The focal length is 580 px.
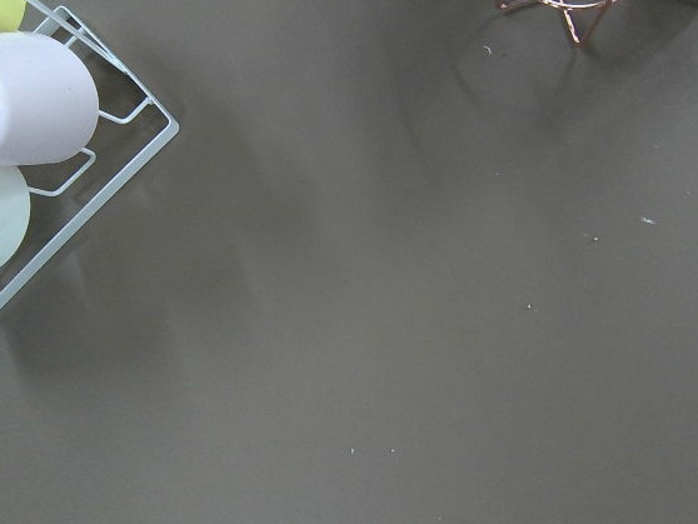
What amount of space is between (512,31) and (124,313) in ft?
1.092

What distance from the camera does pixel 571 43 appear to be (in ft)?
1.263

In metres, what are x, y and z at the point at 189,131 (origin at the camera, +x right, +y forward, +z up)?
(-0.114, 0.419, 0.093)

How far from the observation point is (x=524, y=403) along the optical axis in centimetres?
37.4

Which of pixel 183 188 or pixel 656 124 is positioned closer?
pixel 656 124

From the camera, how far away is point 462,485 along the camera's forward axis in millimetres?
376

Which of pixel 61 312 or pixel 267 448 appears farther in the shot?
pixel 61 312

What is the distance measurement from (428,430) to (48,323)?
279mm

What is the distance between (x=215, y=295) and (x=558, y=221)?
0.778 ft

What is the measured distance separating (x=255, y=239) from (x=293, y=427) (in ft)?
0.427

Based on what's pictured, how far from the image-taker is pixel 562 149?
38.1 cm

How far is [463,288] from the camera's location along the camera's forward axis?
0.384 m

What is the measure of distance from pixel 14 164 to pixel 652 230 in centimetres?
37.8

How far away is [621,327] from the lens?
0.369 m

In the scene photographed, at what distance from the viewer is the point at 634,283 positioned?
369 millimetres

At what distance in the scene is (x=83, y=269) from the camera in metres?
0.423

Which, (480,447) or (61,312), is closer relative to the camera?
(480,447)

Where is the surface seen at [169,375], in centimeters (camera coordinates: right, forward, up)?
(-12.4, 40.9, -7.9)

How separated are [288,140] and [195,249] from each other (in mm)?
100

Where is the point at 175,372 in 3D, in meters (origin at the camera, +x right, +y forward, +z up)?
(-0.120, 0.408, -0.076)

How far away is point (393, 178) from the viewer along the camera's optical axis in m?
0.396
